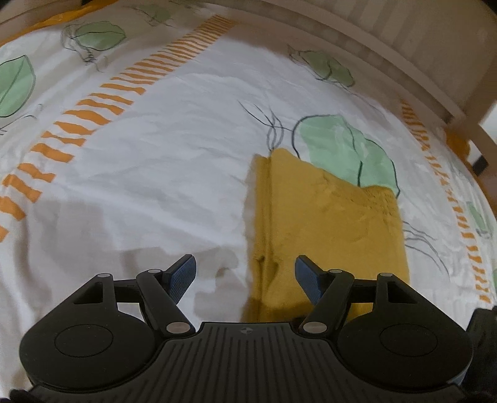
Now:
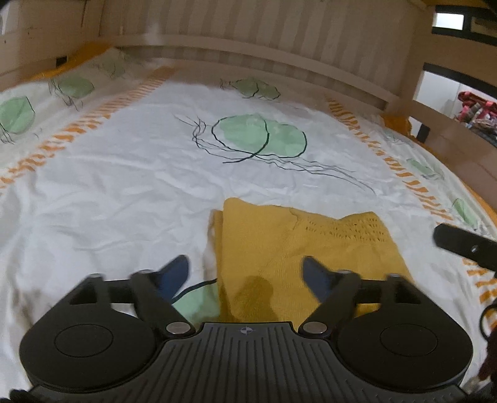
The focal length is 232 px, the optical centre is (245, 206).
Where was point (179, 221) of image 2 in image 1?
hidden
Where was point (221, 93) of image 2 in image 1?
[292, 68]
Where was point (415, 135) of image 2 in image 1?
[471, 163]
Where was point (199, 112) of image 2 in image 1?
[272, 100]
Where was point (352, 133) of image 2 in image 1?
[426, 159]
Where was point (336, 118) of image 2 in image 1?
[408, 128]
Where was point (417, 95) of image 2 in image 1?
[483, 122]
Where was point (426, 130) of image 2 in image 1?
[483, 163]
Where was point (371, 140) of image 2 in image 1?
[441, 172]
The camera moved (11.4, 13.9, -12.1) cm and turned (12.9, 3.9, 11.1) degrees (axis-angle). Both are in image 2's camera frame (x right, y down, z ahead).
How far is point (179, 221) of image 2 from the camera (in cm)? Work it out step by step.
In image 1: hidden, so can't triangulate
Estimated depth: about 24.3 cm
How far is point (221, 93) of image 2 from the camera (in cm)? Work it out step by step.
In image 1: (292, 68)
Lens distortion: too large to triangulate
Estimated depth: about 76.2 cm
